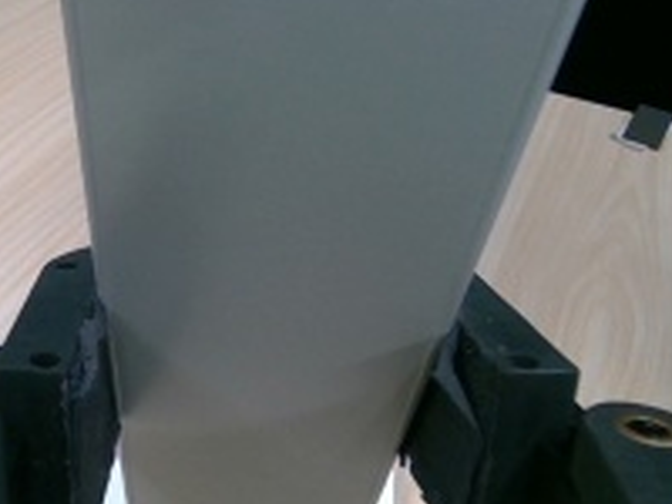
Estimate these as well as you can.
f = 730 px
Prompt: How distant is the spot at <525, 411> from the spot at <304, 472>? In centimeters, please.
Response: 3 cm

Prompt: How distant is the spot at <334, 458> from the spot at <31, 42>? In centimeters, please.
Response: 47 cm

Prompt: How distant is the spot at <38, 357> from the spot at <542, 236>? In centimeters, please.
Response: 34 cm

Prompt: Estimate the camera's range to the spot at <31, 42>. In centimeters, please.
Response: 48 cm

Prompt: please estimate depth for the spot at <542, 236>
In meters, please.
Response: 0.39 m

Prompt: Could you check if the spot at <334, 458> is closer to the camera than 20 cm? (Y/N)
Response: Y

